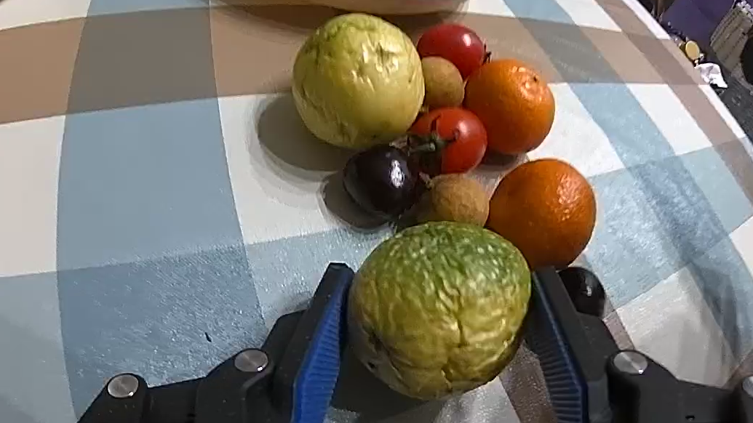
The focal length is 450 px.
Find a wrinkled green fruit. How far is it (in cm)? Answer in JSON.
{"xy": [438, 301], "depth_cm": 9.6}
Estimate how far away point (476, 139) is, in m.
0.164
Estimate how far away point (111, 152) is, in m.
0.126
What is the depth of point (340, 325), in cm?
10.3
